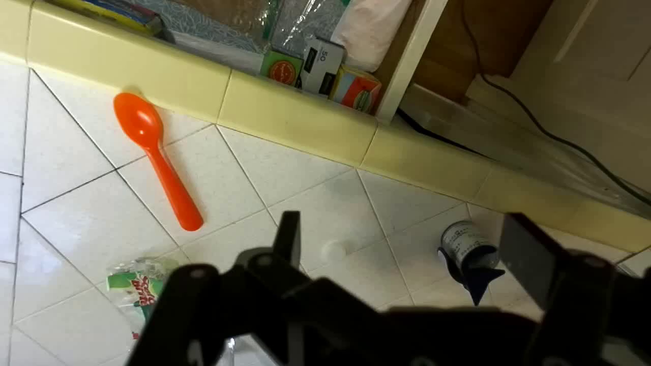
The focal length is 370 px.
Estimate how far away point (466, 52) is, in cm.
130.2
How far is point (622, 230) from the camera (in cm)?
52.8
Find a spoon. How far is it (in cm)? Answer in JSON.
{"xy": [136, 115], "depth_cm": 33.4}
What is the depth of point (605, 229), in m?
0.519
